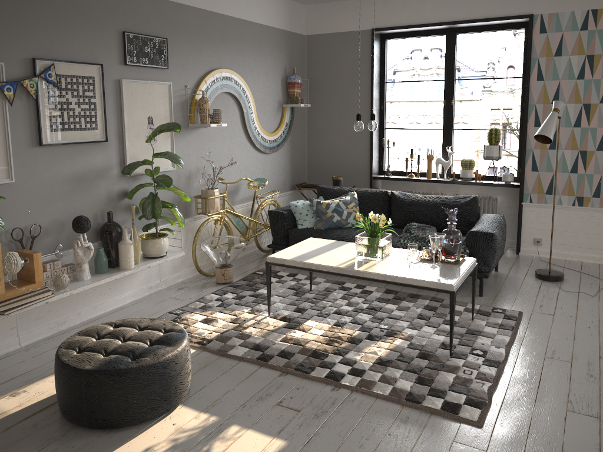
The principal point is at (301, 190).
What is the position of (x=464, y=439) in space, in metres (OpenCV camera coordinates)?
(0.81, 1.24, 2.58)

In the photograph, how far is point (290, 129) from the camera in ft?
21.8

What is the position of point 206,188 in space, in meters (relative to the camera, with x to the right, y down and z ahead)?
(-0.97, -0.02, 5.33)

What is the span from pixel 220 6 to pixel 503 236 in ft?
11.8

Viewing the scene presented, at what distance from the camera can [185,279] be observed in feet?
16.7

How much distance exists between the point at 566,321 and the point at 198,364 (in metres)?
2.80

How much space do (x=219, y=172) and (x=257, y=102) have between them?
104cm

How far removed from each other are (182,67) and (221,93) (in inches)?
24.3

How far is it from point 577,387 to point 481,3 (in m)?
4.25

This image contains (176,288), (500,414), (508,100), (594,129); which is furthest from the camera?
(508,100)

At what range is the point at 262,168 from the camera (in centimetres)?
621

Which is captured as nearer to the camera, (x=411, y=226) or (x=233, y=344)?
(x=233, y=344)

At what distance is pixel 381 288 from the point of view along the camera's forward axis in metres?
4.74

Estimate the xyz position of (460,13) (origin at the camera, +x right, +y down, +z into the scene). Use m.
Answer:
(1.80, -2.00, 5.90)

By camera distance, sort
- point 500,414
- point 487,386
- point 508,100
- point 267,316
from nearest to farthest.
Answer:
point 500,414 < point 487,386 < point 267,316 < point 508,100

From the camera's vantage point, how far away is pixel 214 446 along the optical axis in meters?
2.54

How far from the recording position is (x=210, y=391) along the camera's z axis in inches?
120

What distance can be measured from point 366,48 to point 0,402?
17.3ft

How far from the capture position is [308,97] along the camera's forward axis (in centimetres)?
700

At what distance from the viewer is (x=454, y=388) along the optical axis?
9.87 feet

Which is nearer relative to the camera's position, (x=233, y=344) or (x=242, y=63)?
(x=233, y=344)

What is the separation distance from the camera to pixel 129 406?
104 inches

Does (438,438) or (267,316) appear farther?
(267,316)
